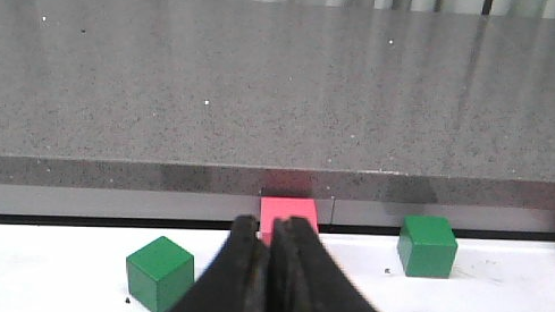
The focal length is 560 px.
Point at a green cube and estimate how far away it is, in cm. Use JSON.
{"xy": [159, 269], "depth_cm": 53.7}
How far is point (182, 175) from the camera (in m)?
0.62
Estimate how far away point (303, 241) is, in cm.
11.0
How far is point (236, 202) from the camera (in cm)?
64.7
